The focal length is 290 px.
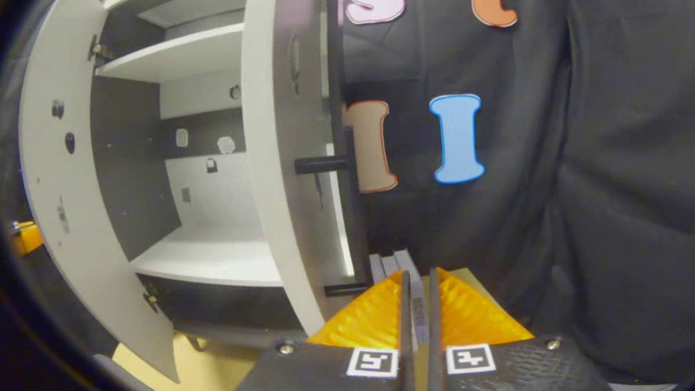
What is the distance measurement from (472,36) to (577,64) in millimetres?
345

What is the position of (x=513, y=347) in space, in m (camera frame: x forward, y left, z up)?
(0.063, -0.045, -0.056)

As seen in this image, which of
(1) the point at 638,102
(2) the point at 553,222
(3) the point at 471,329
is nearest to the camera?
(3) the point at 471,329

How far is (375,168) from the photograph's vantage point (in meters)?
0.73

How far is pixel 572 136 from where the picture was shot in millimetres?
599

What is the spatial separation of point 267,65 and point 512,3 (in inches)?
35.18

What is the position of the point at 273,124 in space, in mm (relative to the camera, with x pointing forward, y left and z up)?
(99, 29, 29)

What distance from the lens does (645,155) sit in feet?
1.19

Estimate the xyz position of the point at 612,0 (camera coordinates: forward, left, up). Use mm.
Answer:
(309, -704, 605)

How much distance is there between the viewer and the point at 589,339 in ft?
1.93

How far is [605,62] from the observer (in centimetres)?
42.5

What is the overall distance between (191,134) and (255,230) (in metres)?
0.30

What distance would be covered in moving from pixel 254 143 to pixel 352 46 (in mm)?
685

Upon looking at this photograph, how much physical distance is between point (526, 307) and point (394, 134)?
914mm

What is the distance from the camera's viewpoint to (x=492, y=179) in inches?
27.63

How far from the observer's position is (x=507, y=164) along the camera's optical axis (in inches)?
26.55

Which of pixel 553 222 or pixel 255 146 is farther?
pixel 553 222

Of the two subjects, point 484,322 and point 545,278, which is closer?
point 484,322

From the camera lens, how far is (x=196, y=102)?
0.55 m

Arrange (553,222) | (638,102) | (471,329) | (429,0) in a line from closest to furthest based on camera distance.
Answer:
(471,329), (638,102), (429,0), (553,222)

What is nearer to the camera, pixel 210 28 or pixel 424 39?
pixel 210 28

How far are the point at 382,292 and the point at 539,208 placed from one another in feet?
2.71

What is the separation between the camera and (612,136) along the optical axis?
0.46 metres
